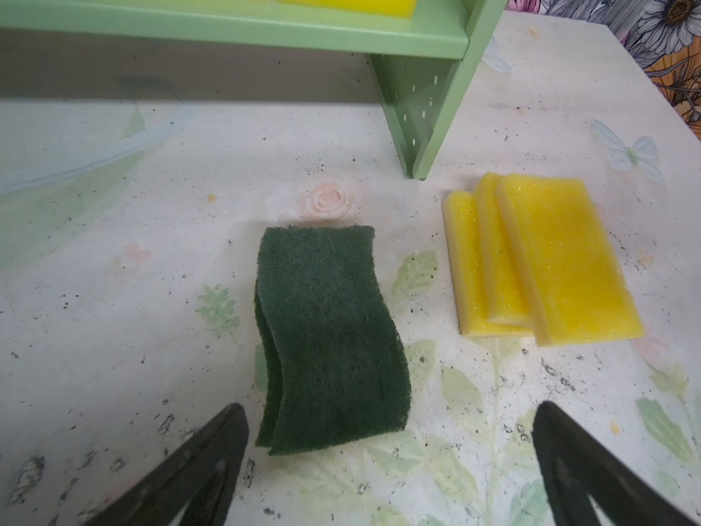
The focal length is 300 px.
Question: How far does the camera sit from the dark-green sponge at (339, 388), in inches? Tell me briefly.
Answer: Roughly 5.8 inches.

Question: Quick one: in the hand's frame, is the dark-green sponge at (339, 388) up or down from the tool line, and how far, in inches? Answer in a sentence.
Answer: Move 1.4 inches down.

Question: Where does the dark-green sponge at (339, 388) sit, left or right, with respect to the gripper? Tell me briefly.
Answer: The dark-green sponge at (339, 388)? left.

